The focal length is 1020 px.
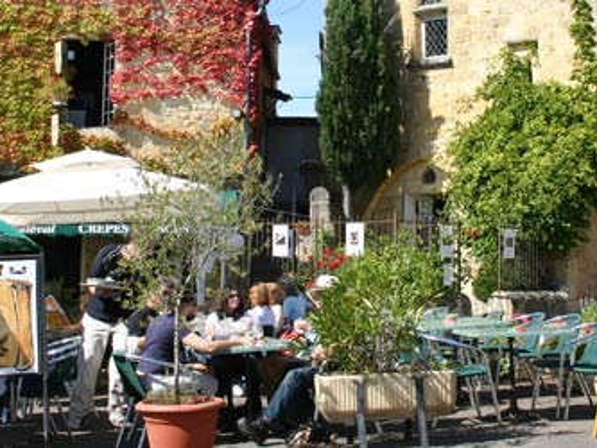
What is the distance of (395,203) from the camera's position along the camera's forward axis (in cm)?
1869

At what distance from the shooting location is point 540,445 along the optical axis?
7.63 metres

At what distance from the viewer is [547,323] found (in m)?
10.2

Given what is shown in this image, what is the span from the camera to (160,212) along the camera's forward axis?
757 centimetres

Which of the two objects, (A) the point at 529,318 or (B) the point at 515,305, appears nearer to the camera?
(A) the point at 529,318

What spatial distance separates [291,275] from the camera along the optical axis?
14.0 m

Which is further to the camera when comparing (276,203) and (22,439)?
(276,203)

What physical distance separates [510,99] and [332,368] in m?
10.7

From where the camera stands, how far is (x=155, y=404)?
278 inches

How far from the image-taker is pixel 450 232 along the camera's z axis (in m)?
14.6

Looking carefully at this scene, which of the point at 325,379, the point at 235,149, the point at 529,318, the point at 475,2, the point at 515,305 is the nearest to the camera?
the point at 325,379

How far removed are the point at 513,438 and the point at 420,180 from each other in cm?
1077

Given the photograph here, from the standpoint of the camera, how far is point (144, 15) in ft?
59.4

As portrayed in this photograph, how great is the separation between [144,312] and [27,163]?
397 inches

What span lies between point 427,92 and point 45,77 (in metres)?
6.80

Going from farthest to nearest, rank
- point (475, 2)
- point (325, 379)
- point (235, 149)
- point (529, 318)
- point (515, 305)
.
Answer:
point (475, 2) > point (515, 305) > point (529, 318) > point (235, 149) > point (325, 379)

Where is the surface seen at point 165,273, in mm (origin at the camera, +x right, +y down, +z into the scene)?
(-990, 368, 7608)

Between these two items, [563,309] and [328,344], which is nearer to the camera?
[328,344]

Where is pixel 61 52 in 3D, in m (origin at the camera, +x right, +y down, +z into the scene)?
(-4.12, -2.98, 17.79)

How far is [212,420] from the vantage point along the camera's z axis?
22.8 feet

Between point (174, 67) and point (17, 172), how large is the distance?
10.9 feet

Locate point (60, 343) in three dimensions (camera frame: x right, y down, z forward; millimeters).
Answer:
(-2086, 1043, 8935)

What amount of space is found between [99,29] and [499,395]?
10712 millimetres
